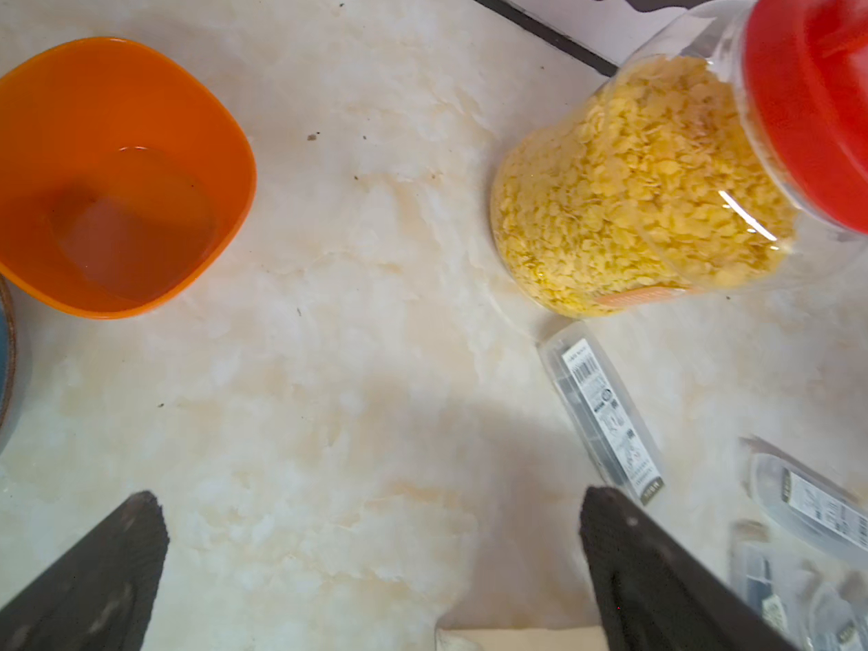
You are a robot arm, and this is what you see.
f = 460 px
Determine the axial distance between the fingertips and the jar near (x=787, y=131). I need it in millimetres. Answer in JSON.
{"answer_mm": 116}
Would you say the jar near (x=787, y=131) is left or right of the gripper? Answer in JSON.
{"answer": "right"}
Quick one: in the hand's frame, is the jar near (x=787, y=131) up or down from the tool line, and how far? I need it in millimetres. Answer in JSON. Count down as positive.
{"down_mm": -51}
